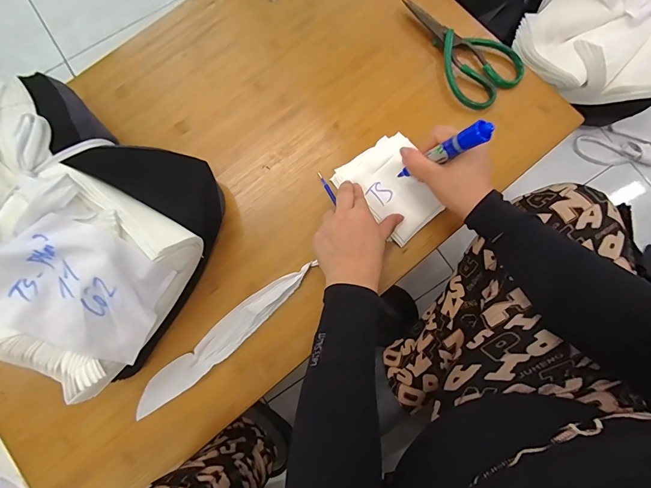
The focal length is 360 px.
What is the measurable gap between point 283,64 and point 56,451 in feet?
1.796

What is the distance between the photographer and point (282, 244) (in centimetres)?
45.1

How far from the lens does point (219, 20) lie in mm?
516

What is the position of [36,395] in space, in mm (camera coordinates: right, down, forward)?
(-343, 179, 431)

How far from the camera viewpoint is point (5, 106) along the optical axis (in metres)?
0.363

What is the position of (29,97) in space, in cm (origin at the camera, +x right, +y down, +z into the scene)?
(-31.8, -15.8, 39.0)

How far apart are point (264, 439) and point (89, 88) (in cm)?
54.3

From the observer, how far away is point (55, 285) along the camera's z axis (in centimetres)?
33.1

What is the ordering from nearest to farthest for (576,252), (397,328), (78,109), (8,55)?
(576,252), (78,109), (397,328), (8,55)

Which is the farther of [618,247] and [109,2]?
[109,2]

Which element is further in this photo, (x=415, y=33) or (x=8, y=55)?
(x=8, y=55)

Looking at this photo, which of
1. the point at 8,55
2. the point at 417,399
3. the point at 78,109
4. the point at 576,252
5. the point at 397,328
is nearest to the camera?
the point at 576,252

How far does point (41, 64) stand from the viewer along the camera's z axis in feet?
2.477

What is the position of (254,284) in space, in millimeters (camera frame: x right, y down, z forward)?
(-86, 49, 441)

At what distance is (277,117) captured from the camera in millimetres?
491

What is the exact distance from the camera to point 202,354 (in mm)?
424

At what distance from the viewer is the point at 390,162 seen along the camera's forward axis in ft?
1.479

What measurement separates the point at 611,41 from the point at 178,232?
736mm

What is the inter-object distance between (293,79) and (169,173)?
0.217 meters

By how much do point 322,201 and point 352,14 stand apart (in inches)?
10.74

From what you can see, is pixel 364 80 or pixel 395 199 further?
pixel 364 80

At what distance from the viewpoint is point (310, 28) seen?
509 millimetres

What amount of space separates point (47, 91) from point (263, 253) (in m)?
0.297
